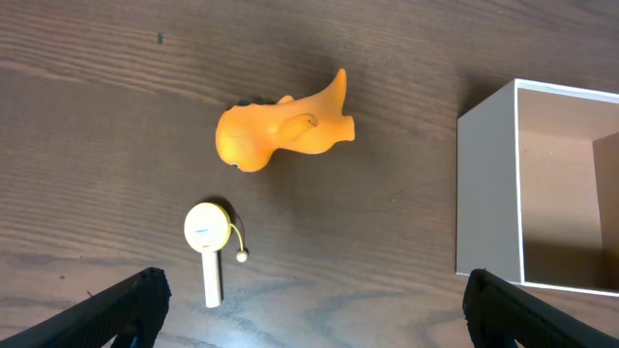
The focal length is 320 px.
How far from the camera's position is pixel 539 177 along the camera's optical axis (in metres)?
0.381

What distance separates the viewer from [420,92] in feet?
1.287

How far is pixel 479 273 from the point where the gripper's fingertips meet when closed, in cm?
4.9

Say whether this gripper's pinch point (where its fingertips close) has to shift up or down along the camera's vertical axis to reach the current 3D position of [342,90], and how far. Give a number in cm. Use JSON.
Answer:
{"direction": "up", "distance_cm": 11.9}

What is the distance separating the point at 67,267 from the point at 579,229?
1.870ft

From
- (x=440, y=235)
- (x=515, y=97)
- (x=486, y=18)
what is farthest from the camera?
(x=486, y=18)

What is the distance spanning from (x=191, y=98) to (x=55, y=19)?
190mm

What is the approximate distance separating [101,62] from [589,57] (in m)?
0.633

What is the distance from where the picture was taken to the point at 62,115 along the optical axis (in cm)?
34.4

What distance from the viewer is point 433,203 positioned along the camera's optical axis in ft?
1.190

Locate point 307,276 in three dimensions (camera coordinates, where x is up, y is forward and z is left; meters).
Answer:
(-0.108, 0.332, 0.005)

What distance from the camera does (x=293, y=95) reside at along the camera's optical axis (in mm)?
375

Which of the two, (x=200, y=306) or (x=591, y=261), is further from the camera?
(x=591, y=261)

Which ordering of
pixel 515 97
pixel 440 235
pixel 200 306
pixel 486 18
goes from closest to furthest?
pixel 515 97 → pixel 200 306 → pixel 440 235 → pixel 486 18

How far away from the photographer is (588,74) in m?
0.423

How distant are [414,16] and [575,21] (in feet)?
0.782

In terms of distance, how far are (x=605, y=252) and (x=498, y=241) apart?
7.90 inches

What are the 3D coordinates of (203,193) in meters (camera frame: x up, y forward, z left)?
(-0.021, 0.340, 0.118)

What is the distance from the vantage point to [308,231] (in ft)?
1.123

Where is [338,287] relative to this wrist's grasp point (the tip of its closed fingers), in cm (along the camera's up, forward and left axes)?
(-8.6, 23.7, -2.8)

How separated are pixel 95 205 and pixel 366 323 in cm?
31.0

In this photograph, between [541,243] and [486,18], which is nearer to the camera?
[541,243]

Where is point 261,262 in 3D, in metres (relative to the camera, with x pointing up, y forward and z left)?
(-0.093, 0.331, 0.053)

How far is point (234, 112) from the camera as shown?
299 millimetres

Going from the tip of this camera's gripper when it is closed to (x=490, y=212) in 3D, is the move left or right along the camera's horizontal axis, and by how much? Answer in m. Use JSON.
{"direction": "right", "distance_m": 0.171}

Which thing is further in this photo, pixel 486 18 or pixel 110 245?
pixel 486 18

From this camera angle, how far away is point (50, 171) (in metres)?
0.330
